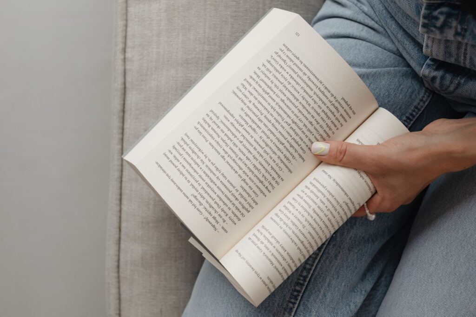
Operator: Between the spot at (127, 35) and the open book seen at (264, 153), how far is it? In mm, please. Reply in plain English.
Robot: The distance from the open book seen at (264, 153) to the spot at (127, 35) is 247 millimetres.
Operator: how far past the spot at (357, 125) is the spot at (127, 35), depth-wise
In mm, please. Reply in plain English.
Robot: From the viewpoint, the spot at (127, 35) is farther than the spot at (357, 125) by approximately 108 millimetres.
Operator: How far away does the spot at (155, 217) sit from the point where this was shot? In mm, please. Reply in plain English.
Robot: From the viewpoint of this photo, the spot at (155, 217) is 739 millimetres away.
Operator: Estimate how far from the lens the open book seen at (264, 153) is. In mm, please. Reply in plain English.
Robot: Relative to the camera, the open book seen at (264, 153) sits at a depth of 608 millimetres.
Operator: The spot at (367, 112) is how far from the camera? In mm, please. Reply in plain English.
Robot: The depth of the spot at (367, 112) is 638 millimetres.
